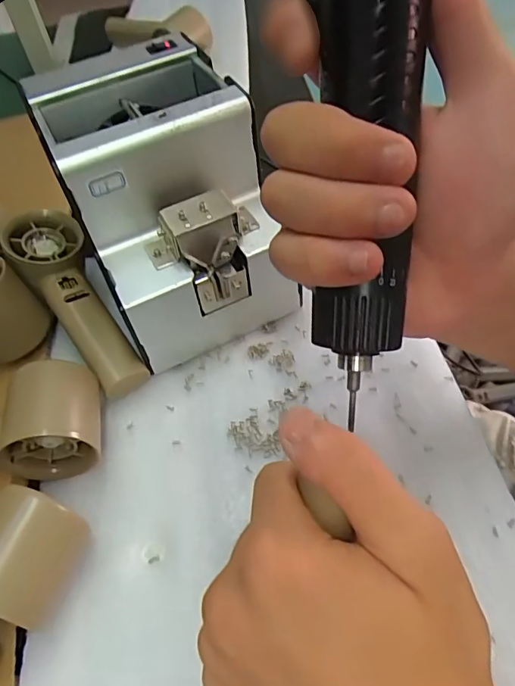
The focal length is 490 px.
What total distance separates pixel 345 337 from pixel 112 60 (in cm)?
29.9

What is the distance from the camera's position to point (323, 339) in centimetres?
17.7

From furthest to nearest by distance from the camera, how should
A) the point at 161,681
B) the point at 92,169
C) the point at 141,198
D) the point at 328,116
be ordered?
the point at 141,198 > the point at 92,169 > the point at 161,681 > the point at 328,116

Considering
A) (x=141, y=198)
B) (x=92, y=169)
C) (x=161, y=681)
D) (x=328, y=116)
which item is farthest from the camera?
(x=141, y=198)

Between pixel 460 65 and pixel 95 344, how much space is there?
270mm

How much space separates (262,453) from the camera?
31.2 centimetres

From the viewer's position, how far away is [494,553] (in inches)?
10.51

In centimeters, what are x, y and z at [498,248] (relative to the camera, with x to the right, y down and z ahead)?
(8.5, -3.3, 17.4)

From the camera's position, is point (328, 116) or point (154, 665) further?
point (154, 665)

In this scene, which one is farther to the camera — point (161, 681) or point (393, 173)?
point (161, 681)

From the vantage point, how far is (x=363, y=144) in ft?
0.497

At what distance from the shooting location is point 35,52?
0.615m

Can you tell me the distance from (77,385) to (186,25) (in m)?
0.479

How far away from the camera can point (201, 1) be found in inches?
26.18

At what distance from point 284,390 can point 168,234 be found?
0.128m

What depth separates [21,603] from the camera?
232 millimetres

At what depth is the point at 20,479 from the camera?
1.001 feet

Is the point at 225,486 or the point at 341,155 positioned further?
the point at 225,486

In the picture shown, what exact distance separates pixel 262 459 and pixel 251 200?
17.7cm

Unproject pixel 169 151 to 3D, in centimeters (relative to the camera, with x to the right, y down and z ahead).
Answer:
(-5.4, -11.7, 30.2)

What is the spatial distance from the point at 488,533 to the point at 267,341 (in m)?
0.186

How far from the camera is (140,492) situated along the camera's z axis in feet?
0.997

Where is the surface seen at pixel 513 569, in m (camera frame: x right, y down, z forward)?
(0.136, 0.120, 0.262)
